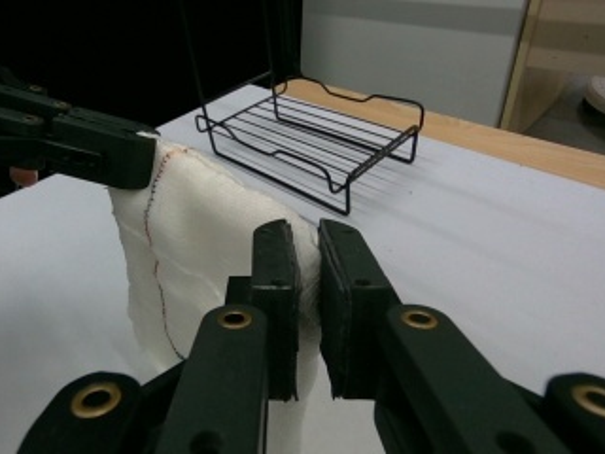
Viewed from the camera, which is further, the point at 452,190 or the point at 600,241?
the point at 452,190

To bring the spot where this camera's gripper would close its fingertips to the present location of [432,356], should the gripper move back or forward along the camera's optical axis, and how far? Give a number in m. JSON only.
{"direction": "back", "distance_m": 0.051}

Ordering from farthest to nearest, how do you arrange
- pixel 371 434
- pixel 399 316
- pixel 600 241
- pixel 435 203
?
1. pixel 435 203
2. pixel 600 241
3. pixel 371 434
4. pixel 399 316

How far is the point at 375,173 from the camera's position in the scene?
42.5cm

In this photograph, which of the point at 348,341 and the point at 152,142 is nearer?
the point at 348,341

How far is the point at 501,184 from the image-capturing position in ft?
1.286

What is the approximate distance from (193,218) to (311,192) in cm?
26.1

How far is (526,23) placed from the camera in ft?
4.161

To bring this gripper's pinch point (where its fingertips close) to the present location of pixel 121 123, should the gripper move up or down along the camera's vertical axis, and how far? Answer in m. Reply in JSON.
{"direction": "up", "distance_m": 0.051}

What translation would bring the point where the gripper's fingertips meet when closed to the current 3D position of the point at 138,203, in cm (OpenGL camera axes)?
(-7.0, 1.7, -5.9)

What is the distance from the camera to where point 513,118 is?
4.764 ft

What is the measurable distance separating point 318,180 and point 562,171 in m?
0.243

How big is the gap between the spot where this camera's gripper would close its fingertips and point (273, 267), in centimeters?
3.0

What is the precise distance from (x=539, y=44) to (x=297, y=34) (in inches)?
29.71

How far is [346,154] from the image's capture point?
1.499 feet

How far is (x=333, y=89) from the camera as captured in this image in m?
0.639

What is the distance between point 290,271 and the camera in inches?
3.25

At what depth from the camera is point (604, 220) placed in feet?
1.137

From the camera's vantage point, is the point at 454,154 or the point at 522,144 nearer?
the point at 454,154

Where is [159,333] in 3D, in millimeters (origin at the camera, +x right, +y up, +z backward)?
(-69, -51, -193)

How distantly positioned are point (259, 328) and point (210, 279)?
0.304 feet

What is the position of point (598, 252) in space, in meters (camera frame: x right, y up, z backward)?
(0.217, -0.019, -0.321)

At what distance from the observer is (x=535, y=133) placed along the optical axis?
163.0 centimetres

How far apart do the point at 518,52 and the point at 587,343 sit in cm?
130.4

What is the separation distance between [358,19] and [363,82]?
0.238 metres

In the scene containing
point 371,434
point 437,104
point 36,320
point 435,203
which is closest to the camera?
point 371,434

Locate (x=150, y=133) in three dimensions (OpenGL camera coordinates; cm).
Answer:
(-6.6, 4.0, -17.2)
